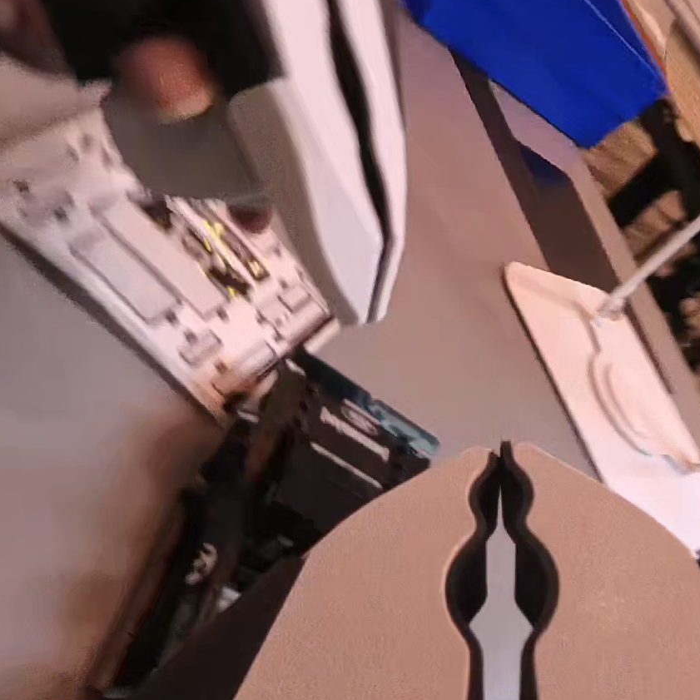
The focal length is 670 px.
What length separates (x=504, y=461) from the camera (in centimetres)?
11.5

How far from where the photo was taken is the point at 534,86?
0.69m

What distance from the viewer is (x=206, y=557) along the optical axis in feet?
0.60

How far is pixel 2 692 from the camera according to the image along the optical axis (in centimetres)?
16.1

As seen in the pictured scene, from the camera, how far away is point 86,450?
0.21 metres

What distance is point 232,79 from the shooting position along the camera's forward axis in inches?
6.31

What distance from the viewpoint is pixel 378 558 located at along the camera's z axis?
0.09m

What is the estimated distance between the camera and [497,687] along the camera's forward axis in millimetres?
236

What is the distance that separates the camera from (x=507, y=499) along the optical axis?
0.11m
